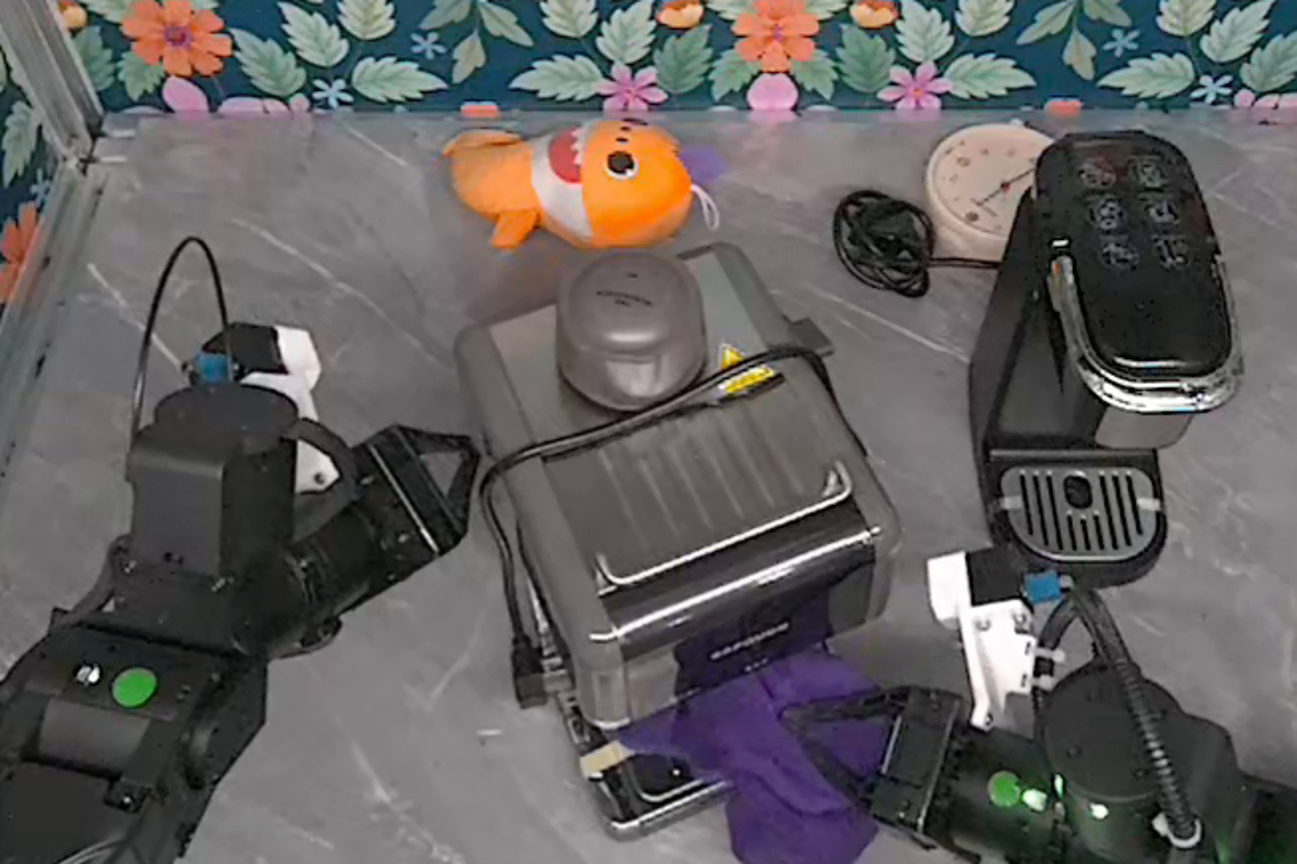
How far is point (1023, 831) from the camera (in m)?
0.650
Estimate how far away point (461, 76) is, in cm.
123.4
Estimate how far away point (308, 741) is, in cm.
90.4
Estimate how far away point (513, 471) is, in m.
0.710
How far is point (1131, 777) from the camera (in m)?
0.576
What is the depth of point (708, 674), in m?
0.740
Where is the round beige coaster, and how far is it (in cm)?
(978, 177), 115.4 cm
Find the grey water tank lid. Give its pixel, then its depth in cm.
(630, 320), 70.5 cm
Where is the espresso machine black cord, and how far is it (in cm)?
(823, 384), 76.0 cm
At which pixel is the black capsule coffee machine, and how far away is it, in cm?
(1105, 310), 82.0 cm
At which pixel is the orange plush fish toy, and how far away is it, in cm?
(608, 183), 106.7 cm
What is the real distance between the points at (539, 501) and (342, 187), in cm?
57.0
